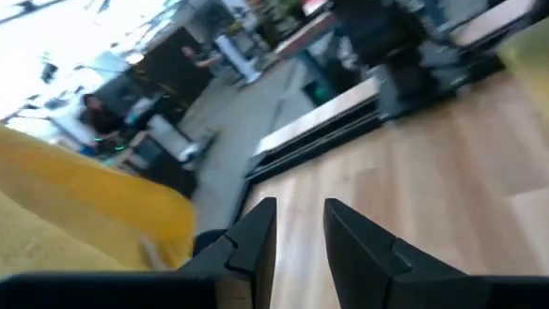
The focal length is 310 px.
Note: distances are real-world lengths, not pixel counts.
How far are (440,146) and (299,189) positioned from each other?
0.742ft

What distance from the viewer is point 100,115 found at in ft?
11.30

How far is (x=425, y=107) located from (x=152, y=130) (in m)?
3.64

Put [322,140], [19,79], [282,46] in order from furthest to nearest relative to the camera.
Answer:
[19,79] → [282,46] → [322,140]

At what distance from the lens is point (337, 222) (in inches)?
3.48

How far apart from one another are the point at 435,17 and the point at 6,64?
13.529ft

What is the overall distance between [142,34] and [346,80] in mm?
3113

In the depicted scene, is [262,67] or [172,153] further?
[262,67]

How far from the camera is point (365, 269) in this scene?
0.07m

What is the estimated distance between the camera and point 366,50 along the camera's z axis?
392 mm

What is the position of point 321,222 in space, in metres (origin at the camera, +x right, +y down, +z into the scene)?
(0.065, 0.094, 0.421)

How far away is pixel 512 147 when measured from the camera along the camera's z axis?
0.30 meters

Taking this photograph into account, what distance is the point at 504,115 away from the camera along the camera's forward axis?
339 mm

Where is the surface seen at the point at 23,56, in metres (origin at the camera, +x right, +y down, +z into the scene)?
(-2.644, -1.032, 3.226)

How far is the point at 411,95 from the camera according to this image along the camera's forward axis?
1.390 ft

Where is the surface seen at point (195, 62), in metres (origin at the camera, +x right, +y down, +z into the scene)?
(-1.035, -1.201, 3.994)

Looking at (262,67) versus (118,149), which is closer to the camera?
(118,149)

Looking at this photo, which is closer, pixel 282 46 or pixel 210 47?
pixel 282 46

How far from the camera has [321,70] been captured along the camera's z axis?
1.45 meters

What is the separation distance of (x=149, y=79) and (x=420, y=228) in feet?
12.84

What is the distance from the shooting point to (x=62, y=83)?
337.9cm

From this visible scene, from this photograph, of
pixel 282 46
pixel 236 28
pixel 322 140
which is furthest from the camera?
pixel 236 28

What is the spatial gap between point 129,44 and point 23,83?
1.17 metres
